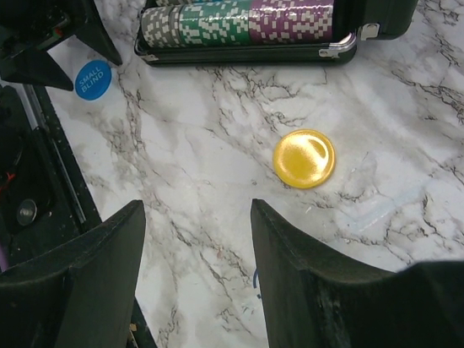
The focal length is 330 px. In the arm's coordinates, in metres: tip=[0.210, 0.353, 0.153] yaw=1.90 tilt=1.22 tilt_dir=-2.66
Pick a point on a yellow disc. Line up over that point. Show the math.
Yellow disc: pixel (304, 154)
Where the gripper would land: (265, 236)
Gap right in the image ≈ 0.039 m
Gap up in the image ≈ 0.064 m
Image right, in the arm's axes = (cos(yaw), sin(yaw)) = (cos(1.90), sin(1.90)) = (-0.323, 0.946)
Image up, in the arm's axes = (-sin(yaw), cos(yaw)) = (-0.946, -0.323)
Move = gap right * image right + gap up * image up = 0.039 * (-0.323, 0.946) + 0.064 * (-0.946, -0.323) = (-0.073, 0.016) m
New position = tip + move = (0.210, 0.353) + (-0.073, 0.016) = (0.137, 0.369) m
Length of the move = sqrt((-0.073)^2 + 0.016^2) = 0.075 m
Lined up before moving (within 0.02 m)? 0.075 >= 0.02, so no
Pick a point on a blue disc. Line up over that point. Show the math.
Blue disc: pixel (93, 81)
Where the gripper would land: (265, 236)
Gap right in the image ≈ -0.193 m
Gap up in the image ≈ 0.187 m
Image right, in the arm's axes = (cos(yaw), sin(yaw)) = (cos(1.90), sin(1.90)) = (-0.323, 0.946)
Image up, in the arm's axes = (-sin(yaw), cos(yaw)) = (-0.946, -0.323)
Move = gap right * image right + gap up * image up = -0.193 * (-0.323, 0.946) + 0.187 * (-0.946, -0.323) = (-0.115, -0.243) m
New position = tip + move = (0.210, 0.353) + (-0.115, -0.243) = (0.095, 0.110) m
Length of the move = sqrt((-0.115)^2 + (-0.243)^2) = 0.269 m
Lined up before moving (within 0.02 m)? 0.269 >= 0.02, so no
